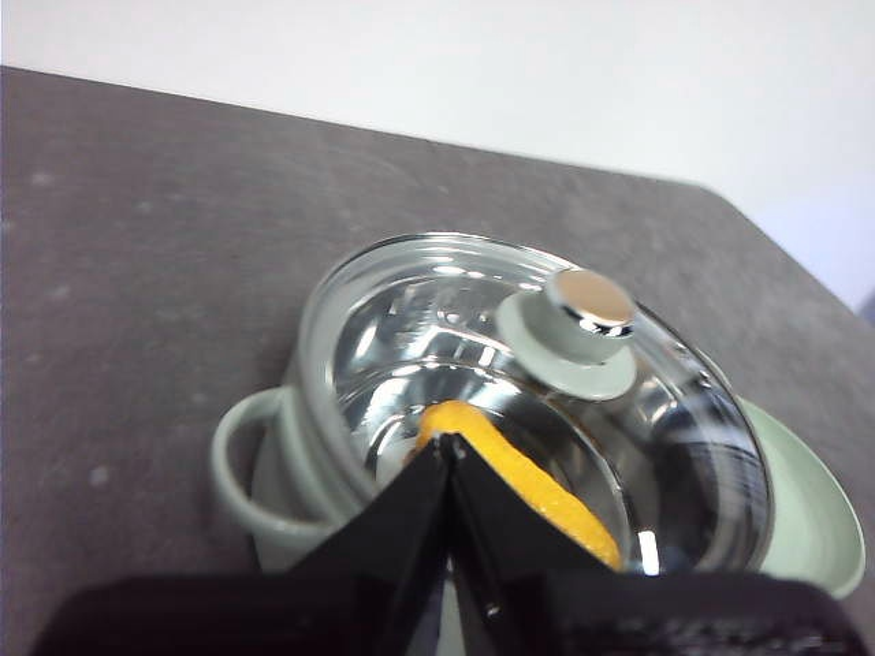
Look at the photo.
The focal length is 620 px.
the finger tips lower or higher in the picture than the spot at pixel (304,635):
Higher
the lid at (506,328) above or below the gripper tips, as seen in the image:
Above
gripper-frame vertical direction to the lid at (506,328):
Down
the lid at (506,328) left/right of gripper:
Right
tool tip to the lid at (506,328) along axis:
15cm
